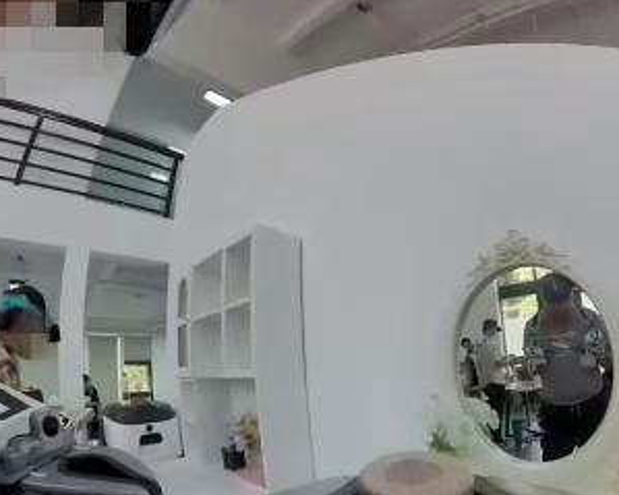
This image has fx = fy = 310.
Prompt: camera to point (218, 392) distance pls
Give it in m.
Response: 1.711

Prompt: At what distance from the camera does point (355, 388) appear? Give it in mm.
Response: 1060

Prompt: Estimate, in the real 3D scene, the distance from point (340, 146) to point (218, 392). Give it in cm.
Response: 143.2

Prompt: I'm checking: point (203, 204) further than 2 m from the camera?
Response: yes

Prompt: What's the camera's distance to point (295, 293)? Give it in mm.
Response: 1404

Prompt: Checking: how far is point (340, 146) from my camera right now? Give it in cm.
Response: 140.2

